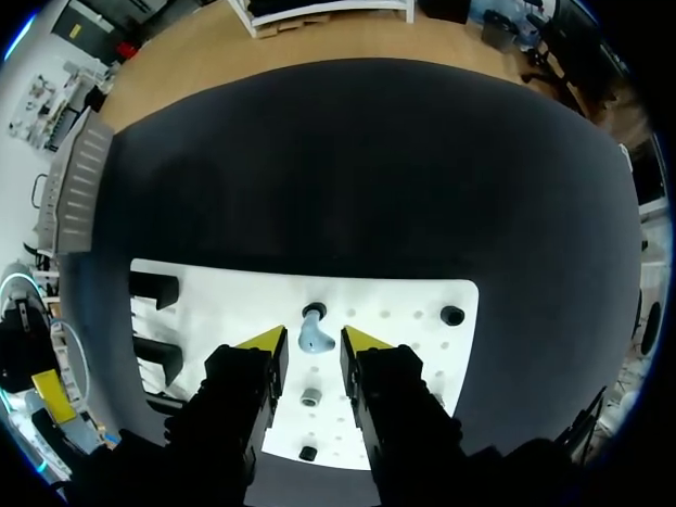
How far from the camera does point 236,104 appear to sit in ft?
0.53

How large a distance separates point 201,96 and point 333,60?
0.14 metres

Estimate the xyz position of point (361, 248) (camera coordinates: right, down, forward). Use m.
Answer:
(0.014, -0.003, 0.138)

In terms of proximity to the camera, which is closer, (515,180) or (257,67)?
(515,180)

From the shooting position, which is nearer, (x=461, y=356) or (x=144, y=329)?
(x=461, y=356)

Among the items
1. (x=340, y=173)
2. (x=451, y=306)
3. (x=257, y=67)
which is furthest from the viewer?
(x=257, y=67)

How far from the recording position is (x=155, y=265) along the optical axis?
0.520 feet

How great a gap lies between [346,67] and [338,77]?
0.049ft

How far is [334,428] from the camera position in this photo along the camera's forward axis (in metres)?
0.13

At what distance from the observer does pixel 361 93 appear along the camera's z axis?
143mm

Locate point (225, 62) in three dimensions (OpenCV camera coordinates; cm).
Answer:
(-14.9, -26.0, 20.1)

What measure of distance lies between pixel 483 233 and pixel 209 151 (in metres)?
0.22

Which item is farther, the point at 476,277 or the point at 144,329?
the point at 144,329

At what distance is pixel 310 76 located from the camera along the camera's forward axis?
0.15 m

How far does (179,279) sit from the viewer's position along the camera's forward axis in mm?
152

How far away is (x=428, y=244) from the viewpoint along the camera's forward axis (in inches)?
5.20

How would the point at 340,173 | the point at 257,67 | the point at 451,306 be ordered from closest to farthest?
the point at 451,306
the point at 340,173
the point at 257,67

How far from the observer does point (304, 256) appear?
143mm

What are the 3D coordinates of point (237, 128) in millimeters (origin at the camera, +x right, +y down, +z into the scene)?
(-83, -104, 158)

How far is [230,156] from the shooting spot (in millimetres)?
156

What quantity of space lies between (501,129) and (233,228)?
0.22m

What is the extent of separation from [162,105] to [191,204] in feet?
0.73

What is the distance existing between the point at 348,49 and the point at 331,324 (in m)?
0.25
